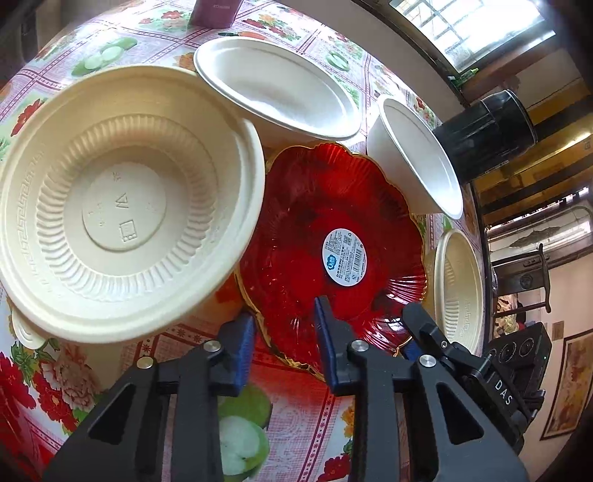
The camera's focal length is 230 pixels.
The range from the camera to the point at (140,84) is 3.6in.
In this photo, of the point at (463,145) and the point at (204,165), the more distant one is the point at (463,145).
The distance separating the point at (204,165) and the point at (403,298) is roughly 6.9in.
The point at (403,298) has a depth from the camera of 6.5in.
